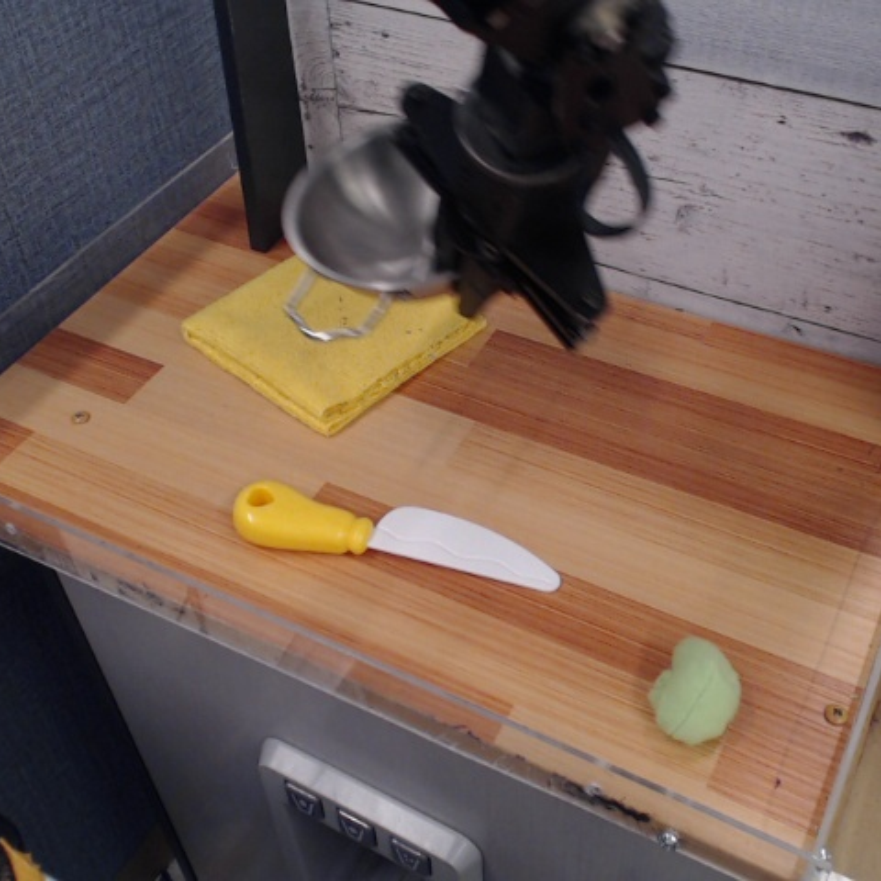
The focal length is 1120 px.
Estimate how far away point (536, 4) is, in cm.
24.3
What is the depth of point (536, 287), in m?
0.38
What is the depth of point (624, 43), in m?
0.27
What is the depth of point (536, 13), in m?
0.25
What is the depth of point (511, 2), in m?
0.24
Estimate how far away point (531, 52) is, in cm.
26.2
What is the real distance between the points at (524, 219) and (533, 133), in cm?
5.4
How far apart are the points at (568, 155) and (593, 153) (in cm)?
3.0
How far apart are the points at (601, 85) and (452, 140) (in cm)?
8.4
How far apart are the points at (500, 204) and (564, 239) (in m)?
0.03
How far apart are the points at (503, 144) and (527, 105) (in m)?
0.03
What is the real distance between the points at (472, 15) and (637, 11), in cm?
5.0
